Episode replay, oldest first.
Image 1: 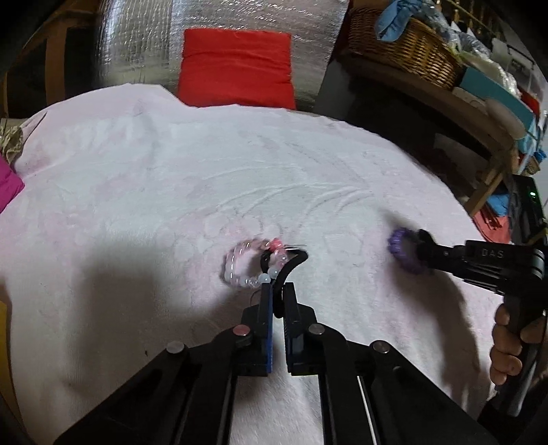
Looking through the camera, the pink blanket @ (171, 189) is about 0.195 m away.
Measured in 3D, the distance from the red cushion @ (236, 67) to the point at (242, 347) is 0.740 m.
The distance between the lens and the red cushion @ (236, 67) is 0.512 m.
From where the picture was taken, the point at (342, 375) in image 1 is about 0.051 m away.
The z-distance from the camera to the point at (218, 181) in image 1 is 0.214 m.
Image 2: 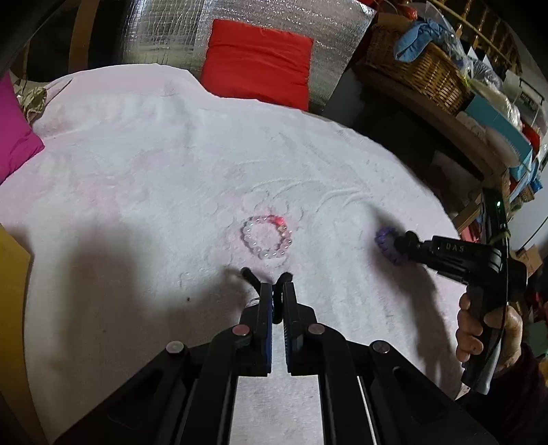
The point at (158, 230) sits 0.165 m from the camera.
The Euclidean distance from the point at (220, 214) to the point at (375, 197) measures 0.253 m.
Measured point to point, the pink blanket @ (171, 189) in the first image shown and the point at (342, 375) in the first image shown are 0.211 m apart.
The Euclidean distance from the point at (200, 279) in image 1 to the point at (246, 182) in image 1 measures 0.121 m.
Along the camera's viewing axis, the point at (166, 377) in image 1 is 0.049 m out.
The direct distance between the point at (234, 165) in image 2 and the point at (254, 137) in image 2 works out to 0.103 m.
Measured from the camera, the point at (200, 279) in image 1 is 0.142 m away.
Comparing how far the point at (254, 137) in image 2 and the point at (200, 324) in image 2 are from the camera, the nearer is the point at (200, 324) in image 2.
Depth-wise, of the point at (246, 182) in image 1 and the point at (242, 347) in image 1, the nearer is the point at (242, 347) in image 1.
